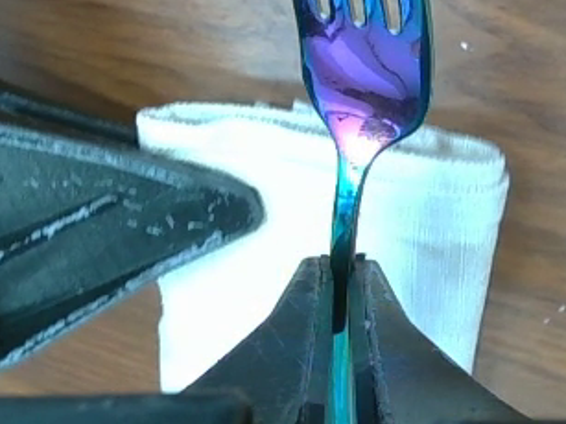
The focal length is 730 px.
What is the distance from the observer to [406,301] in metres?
0.17

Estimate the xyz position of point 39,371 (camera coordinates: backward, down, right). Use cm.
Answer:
(-25.6, 5.4, -8.2)

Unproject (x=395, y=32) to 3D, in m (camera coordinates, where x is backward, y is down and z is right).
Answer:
(-0.117, -0.030, 0.019)

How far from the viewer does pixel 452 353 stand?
17.7 centimetres

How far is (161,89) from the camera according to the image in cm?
20.8

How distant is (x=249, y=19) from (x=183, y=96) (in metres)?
0.03

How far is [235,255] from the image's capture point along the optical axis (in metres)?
0.19

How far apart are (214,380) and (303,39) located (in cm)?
6.0

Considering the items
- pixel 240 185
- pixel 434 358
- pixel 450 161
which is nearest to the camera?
pixel 434 358

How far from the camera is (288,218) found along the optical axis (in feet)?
0.61

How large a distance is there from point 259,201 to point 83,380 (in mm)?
106

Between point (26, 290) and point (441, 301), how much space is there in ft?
0.33

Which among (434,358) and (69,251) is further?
(69,251)

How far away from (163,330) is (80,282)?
0.04 m

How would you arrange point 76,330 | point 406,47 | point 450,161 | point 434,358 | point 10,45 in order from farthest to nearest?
point 76,330 → point 10,45 → point 450,161 → point 406,47 → point 434,358

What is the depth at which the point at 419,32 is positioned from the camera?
0.12m

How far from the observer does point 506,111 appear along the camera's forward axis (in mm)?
175

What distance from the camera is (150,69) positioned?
0.21 m

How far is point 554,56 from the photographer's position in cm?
16.7

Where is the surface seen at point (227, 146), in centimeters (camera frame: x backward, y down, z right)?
(-18.1, -1.6, -1.3)

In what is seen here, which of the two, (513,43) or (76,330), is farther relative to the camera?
(76,330)

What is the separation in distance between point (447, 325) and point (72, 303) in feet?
0.30
